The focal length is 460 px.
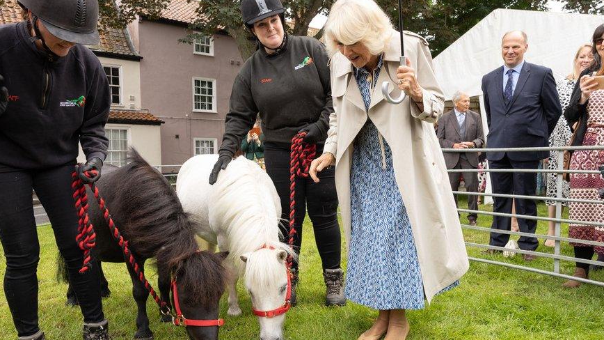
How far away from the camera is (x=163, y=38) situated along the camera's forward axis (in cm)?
2340

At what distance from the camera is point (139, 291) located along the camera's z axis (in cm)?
340

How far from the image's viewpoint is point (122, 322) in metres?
3.82

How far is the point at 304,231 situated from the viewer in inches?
304

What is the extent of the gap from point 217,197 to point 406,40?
1.72 m

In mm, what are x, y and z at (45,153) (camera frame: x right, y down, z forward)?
(-1516, -96, 2785)

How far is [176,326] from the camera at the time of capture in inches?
145

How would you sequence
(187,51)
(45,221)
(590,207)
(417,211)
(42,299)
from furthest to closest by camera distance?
(187,51) > (45,221) > (42,299) > (590,207) > (417,211)

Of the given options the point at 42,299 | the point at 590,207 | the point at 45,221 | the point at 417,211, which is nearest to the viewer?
the point at 417,211

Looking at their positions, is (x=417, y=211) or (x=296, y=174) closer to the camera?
(x=417, y=211)

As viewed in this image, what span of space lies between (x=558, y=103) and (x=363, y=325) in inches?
129

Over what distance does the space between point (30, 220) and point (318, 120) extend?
6.91ft

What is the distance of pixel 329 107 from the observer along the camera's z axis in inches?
148

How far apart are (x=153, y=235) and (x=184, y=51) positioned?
2269cm

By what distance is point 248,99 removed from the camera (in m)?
3.95

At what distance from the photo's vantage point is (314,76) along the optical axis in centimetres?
376

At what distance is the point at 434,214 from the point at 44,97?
2.39 m

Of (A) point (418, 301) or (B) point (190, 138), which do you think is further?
(B) point (190, 138)

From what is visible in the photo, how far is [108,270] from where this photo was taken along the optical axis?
18.7 ft

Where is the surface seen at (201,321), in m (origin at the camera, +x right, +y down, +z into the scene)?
(-0.57, 0.86, 2.63)

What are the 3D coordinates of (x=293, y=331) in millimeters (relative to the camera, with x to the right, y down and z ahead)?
(-62, 1178, 3359)

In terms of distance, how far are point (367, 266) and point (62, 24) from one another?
220cm

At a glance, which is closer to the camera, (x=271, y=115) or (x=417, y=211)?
(x=417, y=211)
